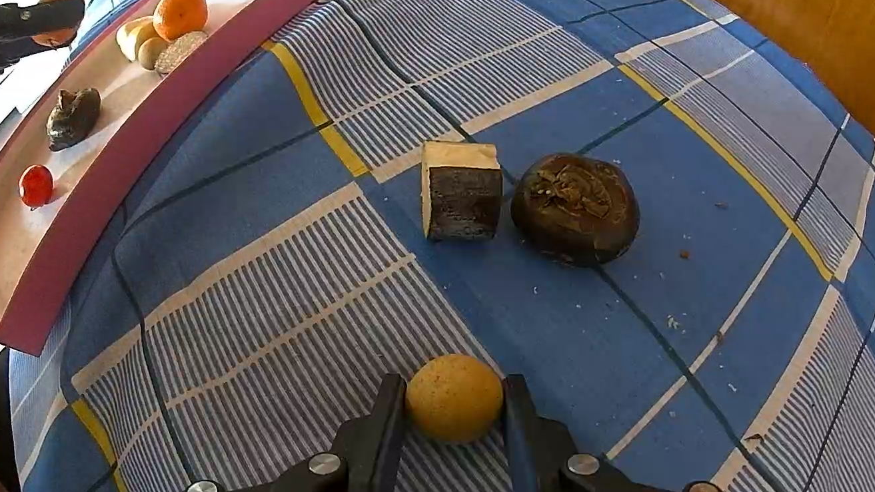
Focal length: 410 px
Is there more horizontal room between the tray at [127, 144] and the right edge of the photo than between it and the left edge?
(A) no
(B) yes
B
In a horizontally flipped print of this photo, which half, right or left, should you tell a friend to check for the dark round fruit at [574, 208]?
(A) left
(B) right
A
